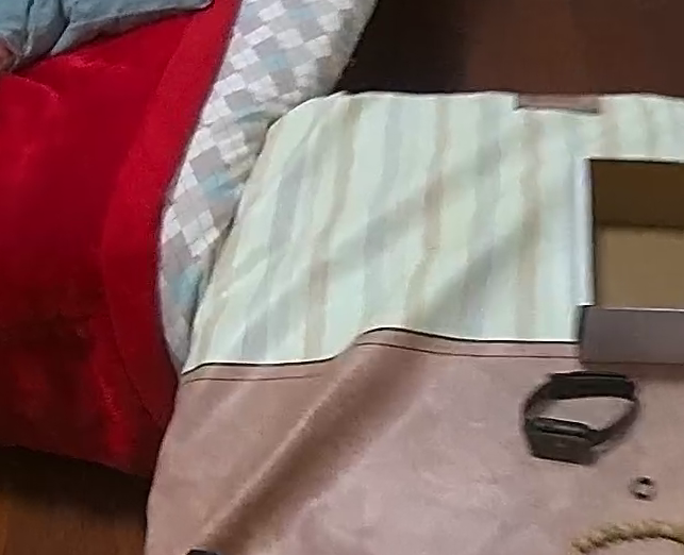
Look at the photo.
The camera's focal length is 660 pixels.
Compared with the point at 557,238, the point at 24,337 is farther from the lens by 11.9 centimeters.
The actual distance between the point at 557,238 and the point at 514,102 is close to 15.5 centimeters.
The z-distance from the camera to the point at 507,313 is 43.7 centimeters.
